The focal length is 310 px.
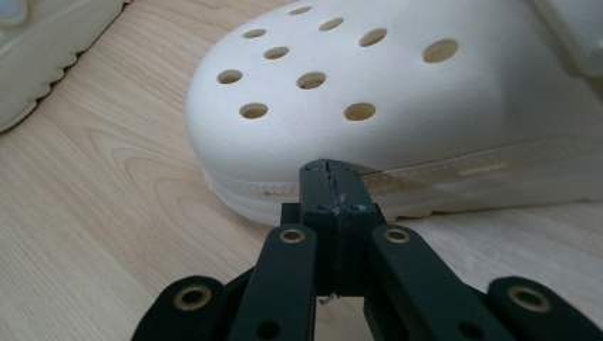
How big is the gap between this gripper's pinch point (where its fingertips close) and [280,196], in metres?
0.018

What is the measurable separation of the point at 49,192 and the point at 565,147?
0.871ft

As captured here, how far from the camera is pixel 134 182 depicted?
0.613ft

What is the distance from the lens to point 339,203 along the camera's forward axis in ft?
0.266

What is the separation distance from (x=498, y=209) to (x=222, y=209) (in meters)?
0.134

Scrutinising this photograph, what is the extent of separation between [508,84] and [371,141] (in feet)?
0.171

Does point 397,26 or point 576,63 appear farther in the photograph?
point 397,26

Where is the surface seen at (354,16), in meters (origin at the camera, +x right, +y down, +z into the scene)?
(0.022, -0.063, 0.125)

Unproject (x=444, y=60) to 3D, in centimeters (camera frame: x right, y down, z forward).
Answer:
(4.4, -3.3, 9.3)

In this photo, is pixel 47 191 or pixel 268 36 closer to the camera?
pixel 268 36

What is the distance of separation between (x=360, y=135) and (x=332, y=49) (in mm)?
42

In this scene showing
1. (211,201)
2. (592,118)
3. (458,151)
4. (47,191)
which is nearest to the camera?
(592,118)

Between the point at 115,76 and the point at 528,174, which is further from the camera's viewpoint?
the point at 115,76

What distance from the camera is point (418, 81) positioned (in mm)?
92

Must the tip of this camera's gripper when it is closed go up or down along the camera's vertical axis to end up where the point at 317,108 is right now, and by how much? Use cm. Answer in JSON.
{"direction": "up", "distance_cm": 2.7}

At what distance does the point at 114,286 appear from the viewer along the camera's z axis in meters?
0.163

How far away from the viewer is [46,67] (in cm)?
22.7

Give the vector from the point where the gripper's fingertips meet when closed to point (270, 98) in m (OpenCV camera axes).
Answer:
(-0.020, -0.033, 0.002)

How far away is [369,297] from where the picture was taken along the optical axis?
0.248 ft

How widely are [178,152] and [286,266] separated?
0.148 meters

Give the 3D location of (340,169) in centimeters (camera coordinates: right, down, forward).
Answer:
(1.2, 0.0, 9.7)

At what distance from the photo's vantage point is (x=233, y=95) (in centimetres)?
12.2

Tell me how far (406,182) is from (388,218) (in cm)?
2.4

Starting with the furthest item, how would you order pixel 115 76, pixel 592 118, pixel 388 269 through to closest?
1. pixel 115 76
2. pixel 592 118
3. pixel 388 269

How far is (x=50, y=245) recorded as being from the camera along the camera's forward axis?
0.183m

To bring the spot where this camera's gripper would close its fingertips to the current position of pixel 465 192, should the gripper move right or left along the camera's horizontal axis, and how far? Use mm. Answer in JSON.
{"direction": "right", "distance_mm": 51}

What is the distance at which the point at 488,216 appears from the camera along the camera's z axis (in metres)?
0.137
